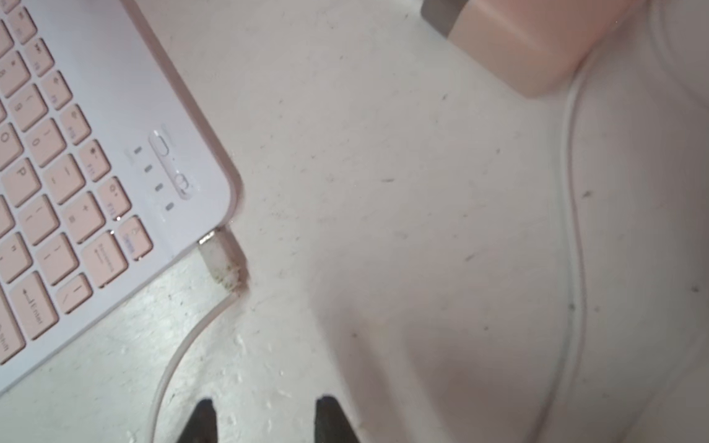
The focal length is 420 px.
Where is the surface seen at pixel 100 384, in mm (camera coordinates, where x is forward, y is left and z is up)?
(142, 94, -56)

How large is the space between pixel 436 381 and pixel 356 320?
2.9 centimetres

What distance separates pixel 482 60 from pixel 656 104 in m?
0.051

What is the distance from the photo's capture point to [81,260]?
14.3 centimetres

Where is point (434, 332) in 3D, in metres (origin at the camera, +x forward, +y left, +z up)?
(0.143, -0.024, -0.032)

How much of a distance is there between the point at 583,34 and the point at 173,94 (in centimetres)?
13.0

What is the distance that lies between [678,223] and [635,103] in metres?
0.035

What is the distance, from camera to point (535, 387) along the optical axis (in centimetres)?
14.3

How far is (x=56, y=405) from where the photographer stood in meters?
0.143

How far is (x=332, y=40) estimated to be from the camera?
0.475 feet

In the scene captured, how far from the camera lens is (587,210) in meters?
0.144

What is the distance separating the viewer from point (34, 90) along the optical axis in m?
0.145

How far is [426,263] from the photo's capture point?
0.143 meters

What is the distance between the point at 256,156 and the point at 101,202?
0.206 ft

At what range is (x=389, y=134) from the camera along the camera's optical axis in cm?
14.3

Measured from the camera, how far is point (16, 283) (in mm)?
144

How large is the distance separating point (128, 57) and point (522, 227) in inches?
5.96

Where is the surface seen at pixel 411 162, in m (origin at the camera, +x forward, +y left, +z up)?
(0.143, -0.017, 0.019)
